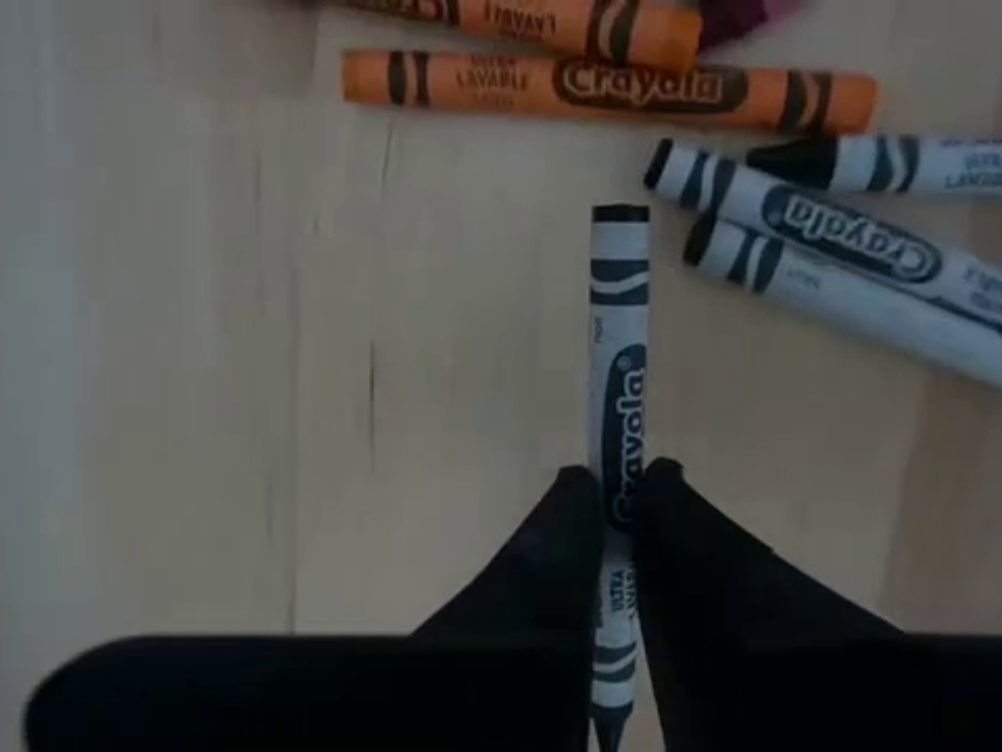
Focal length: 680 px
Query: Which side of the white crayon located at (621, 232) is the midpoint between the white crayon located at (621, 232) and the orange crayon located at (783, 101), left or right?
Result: right
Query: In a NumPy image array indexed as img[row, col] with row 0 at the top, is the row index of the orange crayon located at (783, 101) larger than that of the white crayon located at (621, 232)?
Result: no
